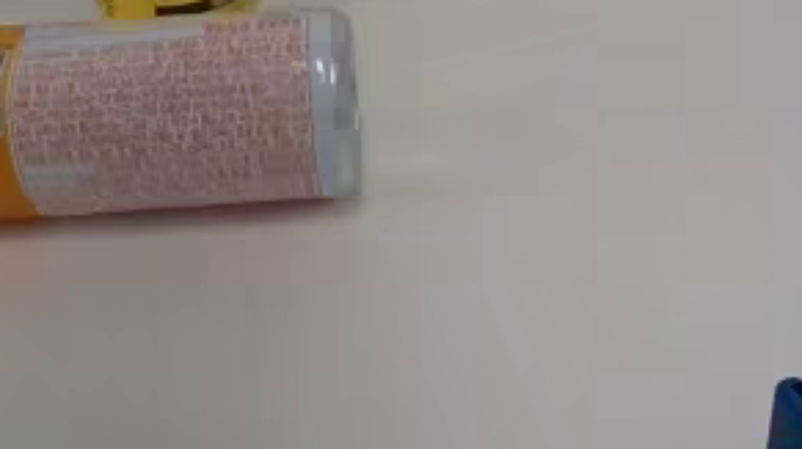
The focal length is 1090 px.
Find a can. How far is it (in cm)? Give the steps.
Location: (279, 103)
Edge pixels: (93, 26), (103, 210)
Size in the image = √((103 − 93)² + (210 − 26)²) = 184 px
True size ≈ 4.9 cm
Distance = focal length × true size / size in the image = 1090 × 4.9 / 184 = 29.0 cm
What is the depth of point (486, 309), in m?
0.262
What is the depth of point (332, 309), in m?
0.265
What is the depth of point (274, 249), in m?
0.287
